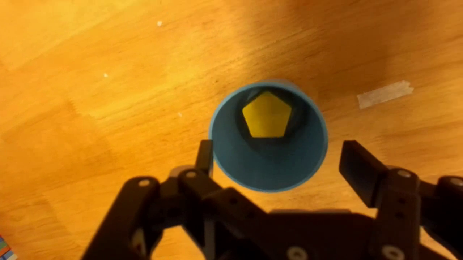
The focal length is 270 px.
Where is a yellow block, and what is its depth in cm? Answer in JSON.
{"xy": [267, 115], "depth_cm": 22.7}
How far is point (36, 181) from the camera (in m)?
0.37
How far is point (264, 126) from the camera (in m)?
0.23
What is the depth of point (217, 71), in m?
0.25
